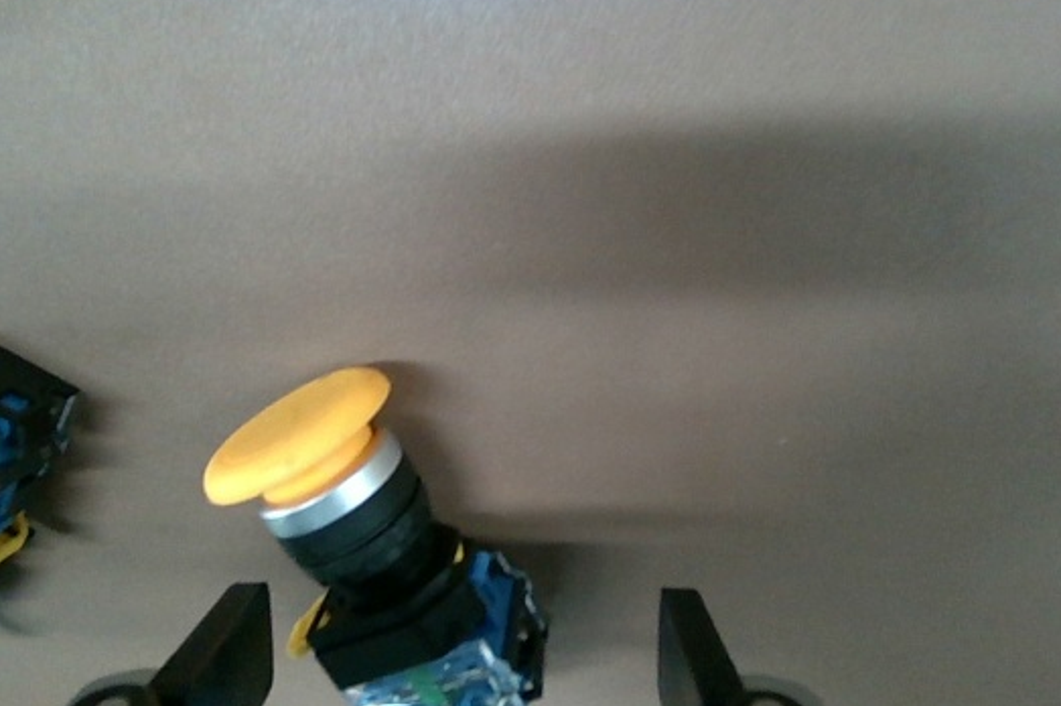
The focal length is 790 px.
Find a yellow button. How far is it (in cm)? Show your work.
Pixel: (303, 443)
Edges: (219, 504), (388, 384)
Apparent size = √((388 - 219)² + (504 - 384)²) = 207 px
Actual size ≈ 3.7 cm
Distance from the camera = focal length × actual size / apparent size = 790 × 3.7 / 207 = 14.1 cm
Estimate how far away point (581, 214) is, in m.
0.149
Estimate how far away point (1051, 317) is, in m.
0.145
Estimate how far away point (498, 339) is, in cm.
15.9
